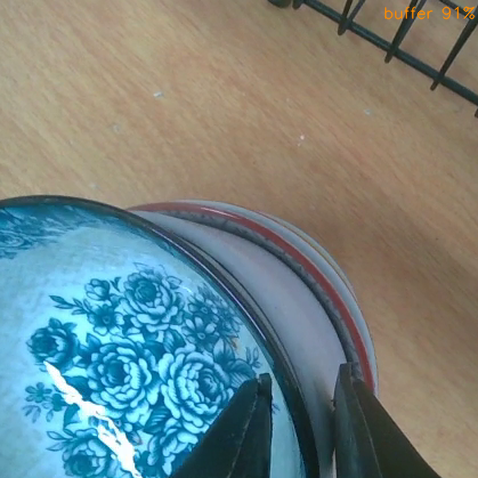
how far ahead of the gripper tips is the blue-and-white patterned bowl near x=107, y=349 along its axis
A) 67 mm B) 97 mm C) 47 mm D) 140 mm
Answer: C)
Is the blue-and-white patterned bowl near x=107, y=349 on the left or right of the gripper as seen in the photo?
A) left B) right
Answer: A)
